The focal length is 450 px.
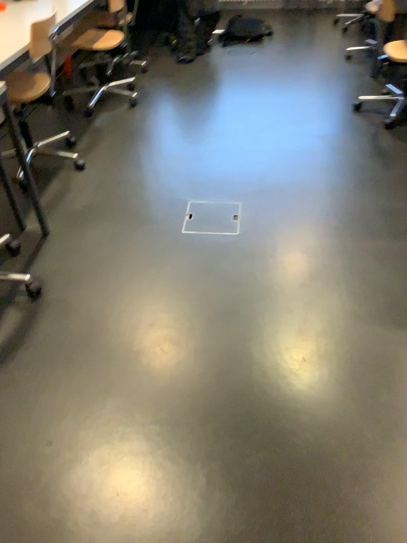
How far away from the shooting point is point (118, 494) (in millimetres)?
1290

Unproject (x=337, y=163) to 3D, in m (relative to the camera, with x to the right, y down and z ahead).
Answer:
(0.81, -0.62, 2.71)

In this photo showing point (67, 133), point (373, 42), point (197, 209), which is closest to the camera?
point (197, 209)

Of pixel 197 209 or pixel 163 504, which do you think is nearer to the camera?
pixel 163 504

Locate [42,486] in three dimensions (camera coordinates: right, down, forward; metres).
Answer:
(-0.47, 0.64, 1.32)

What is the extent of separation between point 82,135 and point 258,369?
7.33 feet

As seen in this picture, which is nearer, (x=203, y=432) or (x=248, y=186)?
(x=203, y=432)

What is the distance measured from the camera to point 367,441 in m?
1.38

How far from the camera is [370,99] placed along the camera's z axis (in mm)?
3191

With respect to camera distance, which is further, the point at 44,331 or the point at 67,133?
the point at 67,133

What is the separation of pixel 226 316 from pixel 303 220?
0.76 meters

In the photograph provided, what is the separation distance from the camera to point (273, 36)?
475 centimetres

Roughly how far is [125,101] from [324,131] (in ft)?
5.18

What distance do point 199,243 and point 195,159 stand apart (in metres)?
0.85

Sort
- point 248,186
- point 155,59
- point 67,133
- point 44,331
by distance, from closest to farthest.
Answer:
point 44,331
point 248,186
point 67,133
point 155,59

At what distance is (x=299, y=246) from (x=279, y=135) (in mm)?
1182

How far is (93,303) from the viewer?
6.16 feet

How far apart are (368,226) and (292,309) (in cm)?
71

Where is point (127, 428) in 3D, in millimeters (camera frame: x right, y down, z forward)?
(-241, 520, 1441)

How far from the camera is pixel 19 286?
6.31 ft

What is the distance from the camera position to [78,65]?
389 cm

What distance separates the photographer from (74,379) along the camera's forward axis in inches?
62.8

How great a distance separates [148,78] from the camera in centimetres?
401
